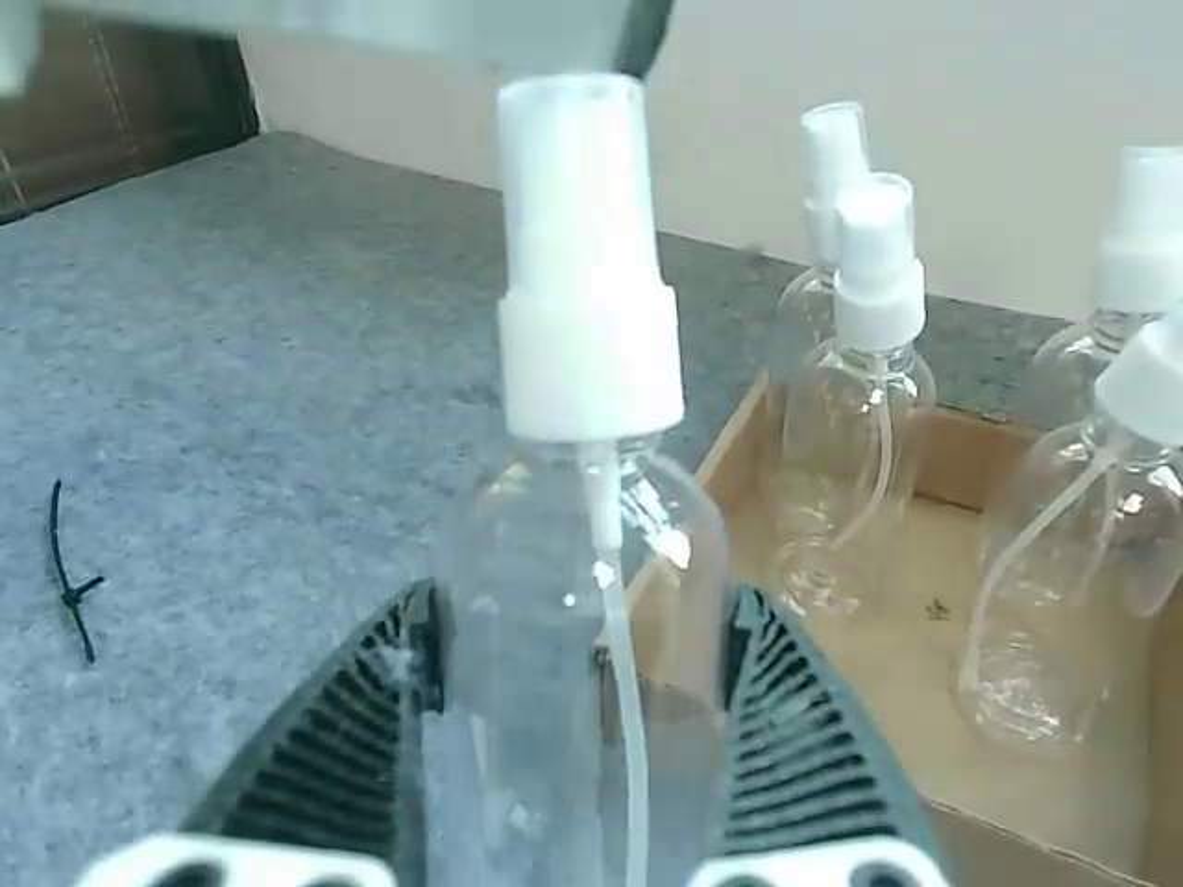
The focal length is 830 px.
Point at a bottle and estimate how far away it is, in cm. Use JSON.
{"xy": [864, 388], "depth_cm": 22.7}
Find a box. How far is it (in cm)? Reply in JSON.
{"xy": [1091, 817], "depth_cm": 22.1}
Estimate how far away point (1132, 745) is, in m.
0.237
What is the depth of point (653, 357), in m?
0.107
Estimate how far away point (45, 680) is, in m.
0.269
